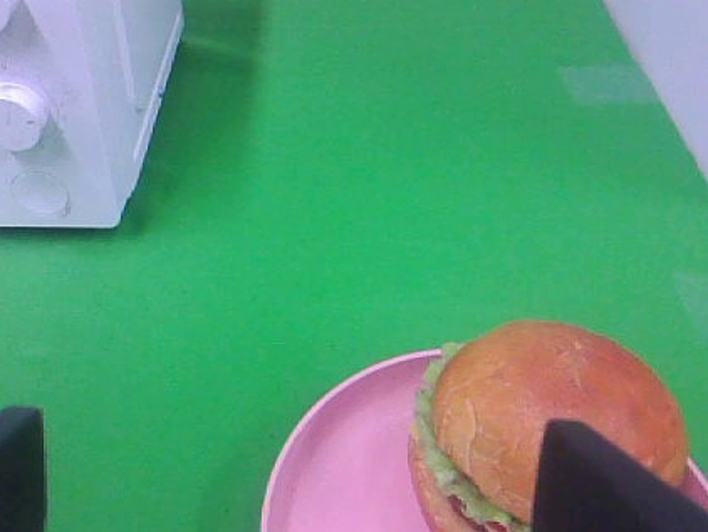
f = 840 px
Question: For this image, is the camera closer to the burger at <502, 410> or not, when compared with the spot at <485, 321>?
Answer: yep

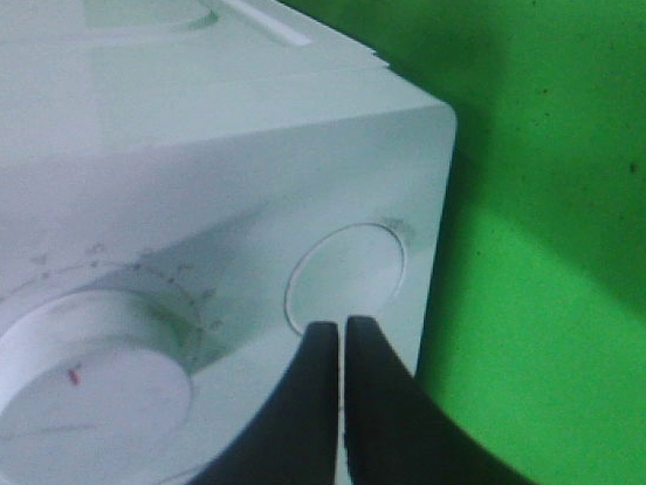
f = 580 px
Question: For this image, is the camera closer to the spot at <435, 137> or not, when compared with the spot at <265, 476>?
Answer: nope

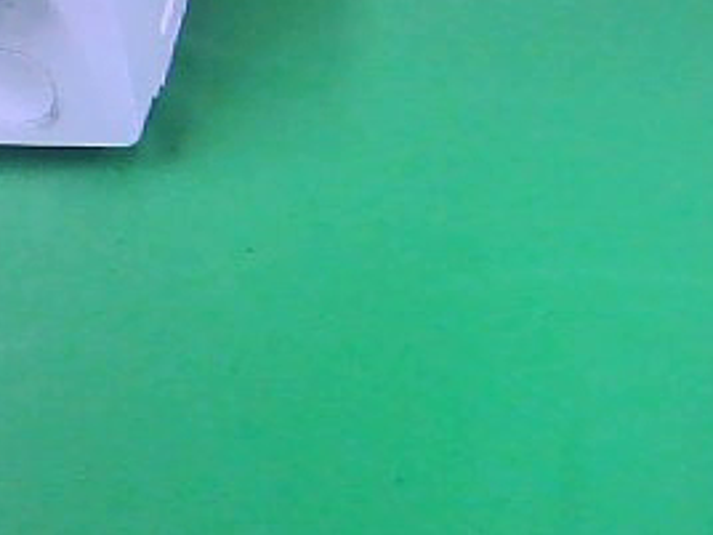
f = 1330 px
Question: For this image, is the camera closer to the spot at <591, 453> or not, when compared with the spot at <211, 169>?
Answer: yep

